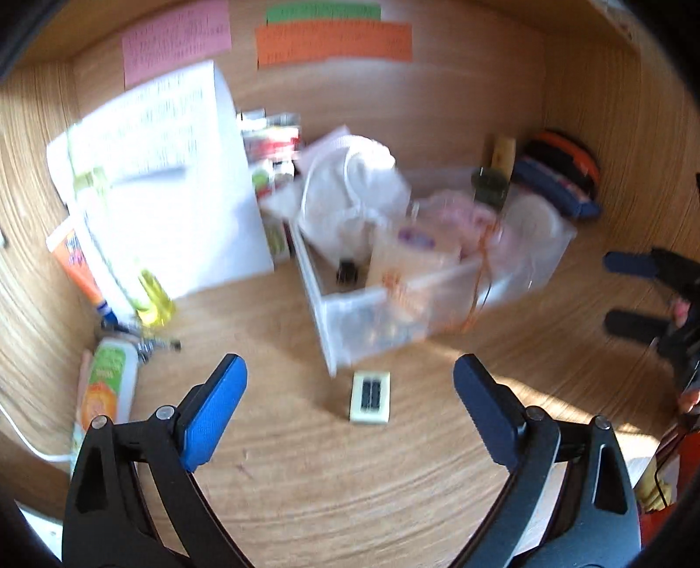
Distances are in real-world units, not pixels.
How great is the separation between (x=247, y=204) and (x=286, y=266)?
83 millimetres

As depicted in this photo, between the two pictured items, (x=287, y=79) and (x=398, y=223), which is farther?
(x=287, y=79)

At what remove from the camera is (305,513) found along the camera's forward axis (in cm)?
11.7

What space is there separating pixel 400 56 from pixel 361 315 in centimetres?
35.3

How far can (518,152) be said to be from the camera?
1.343 feet

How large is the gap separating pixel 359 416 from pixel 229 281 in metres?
0.20

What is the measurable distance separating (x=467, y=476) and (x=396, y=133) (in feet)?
1.33

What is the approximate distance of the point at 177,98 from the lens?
0.12 meters

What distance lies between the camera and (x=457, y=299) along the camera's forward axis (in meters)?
0.18

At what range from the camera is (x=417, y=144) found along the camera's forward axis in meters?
0.36

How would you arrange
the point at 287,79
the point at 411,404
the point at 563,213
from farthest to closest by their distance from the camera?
the point at 563,213, the point at 287,79, the point at 411,404

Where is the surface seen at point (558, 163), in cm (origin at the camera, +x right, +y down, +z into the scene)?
(35.9, -20.6, 32.3)

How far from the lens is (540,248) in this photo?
0.17 m

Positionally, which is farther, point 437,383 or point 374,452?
point 437,383

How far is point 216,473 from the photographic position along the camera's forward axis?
5.22 inches

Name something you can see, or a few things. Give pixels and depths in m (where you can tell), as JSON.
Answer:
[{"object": "white paper sheet", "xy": [175, 175], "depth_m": 0.186}, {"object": "tape roll", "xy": [416, 254], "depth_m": 0.164}, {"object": "clear plastic bin", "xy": [385, 323]}, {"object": "yellow bottle", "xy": [153, 297], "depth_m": 0.215}, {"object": "dark green jar", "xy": [490, 188], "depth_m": 0.220}, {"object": "white drawstring pouch", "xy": [355, 192], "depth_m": 0.174}]

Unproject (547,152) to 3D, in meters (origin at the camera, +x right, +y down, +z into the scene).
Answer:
(0.350, -0.233, 0.340)

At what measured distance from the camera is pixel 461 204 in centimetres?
18.3
